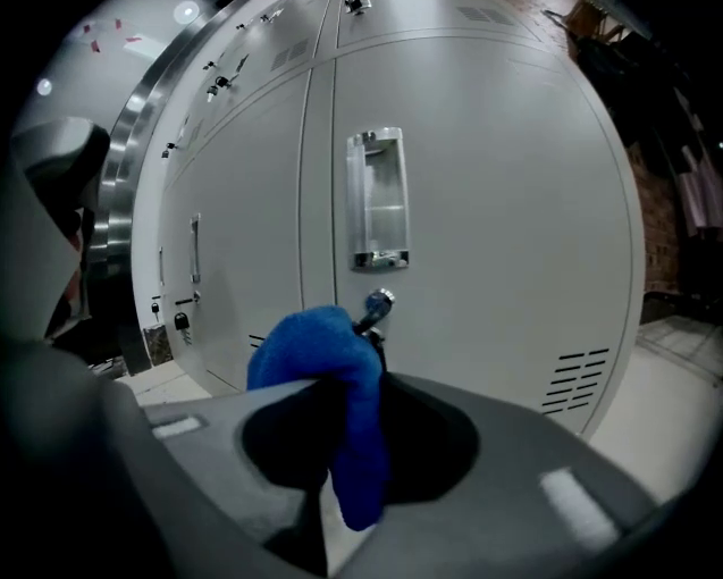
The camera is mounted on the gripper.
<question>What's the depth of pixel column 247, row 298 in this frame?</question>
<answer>16.4 centimetres</answer>
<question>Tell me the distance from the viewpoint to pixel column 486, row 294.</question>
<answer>9.5 centimetres</answer>
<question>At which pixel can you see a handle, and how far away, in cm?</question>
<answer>column 375, row 196, 11.0 centimetres</answer>
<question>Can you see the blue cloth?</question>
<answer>yes</answer>
